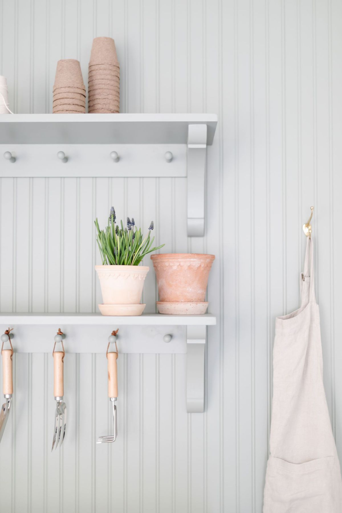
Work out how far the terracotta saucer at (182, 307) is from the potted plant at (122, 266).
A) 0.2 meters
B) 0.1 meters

A)

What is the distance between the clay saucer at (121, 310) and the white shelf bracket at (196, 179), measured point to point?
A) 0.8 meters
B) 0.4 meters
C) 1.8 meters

B)

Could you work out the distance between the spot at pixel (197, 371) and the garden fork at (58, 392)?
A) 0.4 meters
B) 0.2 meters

A)

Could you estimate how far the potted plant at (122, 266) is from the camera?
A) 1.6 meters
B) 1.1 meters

A)

